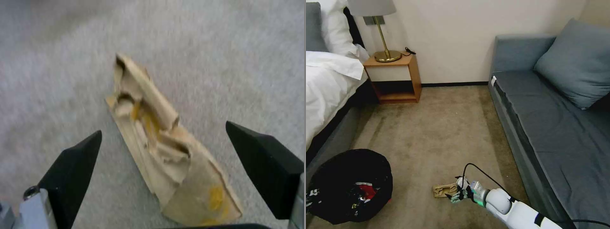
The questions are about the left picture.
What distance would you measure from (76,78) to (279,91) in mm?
338

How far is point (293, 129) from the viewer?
222 mm

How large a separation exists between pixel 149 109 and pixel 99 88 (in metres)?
0.114

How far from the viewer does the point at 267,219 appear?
17.5 cm

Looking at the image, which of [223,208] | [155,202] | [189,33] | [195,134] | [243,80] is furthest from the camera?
[189,33]

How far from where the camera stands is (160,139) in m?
0.160

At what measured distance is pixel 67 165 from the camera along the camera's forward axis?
0.278 ft

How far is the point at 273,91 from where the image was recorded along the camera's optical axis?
0.826 feet

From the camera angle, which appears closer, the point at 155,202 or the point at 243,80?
the point at 155,202

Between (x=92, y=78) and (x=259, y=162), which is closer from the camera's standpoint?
(x=259, y=162)

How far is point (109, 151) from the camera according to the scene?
0.686ft

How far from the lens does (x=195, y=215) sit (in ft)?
0.499

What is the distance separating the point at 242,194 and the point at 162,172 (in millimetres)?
107

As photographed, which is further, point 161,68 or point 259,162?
point 161,68

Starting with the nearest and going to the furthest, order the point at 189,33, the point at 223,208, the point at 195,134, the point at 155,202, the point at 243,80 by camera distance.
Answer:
the point at 223,208
the point at 155,202
the point at 195,134
the point at 243,80
the point at 189,33

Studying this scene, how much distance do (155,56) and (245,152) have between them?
0.214 m

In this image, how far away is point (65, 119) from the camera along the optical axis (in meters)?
0.231

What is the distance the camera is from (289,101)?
243 mm

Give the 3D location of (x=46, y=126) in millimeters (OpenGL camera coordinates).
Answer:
(-155, -15, -226)

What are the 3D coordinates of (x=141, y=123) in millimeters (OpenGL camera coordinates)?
(-13, -10, -183)

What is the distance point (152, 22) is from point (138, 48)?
0.066 m

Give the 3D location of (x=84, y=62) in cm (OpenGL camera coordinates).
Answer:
(-12.2, 6.7, -28.0)

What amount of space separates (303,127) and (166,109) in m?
0.211
